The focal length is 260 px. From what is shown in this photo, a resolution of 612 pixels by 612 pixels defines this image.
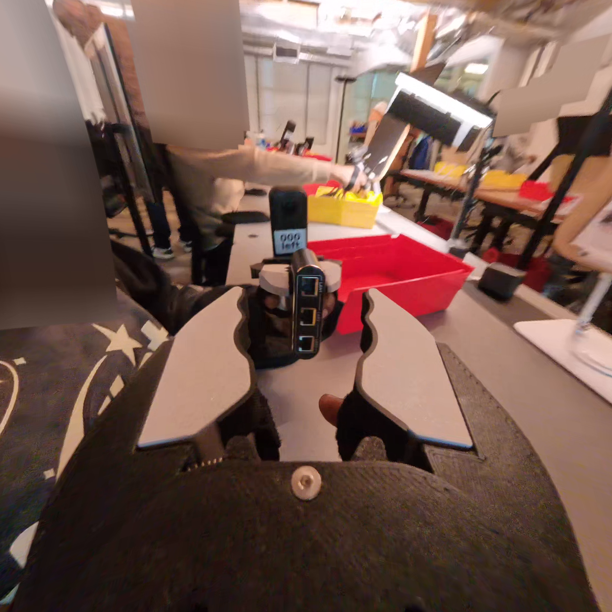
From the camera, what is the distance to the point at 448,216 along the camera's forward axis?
3.807m

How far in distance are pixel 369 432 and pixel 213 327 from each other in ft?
0.211

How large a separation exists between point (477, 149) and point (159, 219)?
7.177 feet

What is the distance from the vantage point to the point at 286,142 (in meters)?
2.012

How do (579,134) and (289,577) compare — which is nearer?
(289,577)

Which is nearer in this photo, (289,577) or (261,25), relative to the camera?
(289,577)

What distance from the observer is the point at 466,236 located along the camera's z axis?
318.9 cm

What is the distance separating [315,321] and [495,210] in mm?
2429

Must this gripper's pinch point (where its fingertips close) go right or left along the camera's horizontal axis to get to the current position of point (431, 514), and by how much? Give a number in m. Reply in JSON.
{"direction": "right", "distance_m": 0.023}

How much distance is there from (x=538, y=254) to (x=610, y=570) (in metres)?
3.438

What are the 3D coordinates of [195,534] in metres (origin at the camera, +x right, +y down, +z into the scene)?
(-0.018, 0.038, 0.043)

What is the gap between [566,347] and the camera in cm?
46.2

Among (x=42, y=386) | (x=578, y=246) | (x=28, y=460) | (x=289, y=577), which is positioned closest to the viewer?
(x=289, y=577)

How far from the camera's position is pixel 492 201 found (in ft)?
6.175

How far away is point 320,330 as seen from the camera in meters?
0.191

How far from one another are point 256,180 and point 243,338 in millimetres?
964

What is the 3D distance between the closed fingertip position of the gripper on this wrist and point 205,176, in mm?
998

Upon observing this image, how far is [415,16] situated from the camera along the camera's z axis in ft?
13.263

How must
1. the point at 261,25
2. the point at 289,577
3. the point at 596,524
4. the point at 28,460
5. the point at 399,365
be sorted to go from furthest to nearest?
the point at 261,25 > the point at 596,524 > the point at 28,460 > the point at 399,365 > the point at 289,577

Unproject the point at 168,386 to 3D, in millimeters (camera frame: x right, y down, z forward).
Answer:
(-39, 23, 74)

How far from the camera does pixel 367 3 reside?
3527mm

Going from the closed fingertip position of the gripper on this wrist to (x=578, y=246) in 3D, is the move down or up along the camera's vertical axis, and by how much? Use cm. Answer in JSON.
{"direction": "up", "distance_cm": 9.3}

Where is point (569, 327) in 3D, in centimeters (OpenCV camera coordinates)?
(53.0, 4.4, 51.6)

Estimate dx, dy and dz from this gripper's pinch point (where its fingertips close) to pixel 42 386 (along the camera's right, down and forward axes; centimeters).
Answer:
(-20.8, 7.2, 5.8)

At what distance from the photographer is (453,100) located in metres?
0.698

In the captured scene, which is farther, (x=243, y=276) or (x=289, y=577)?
(x=243, y=276)

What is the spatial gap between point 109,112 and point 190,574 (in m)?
0.876
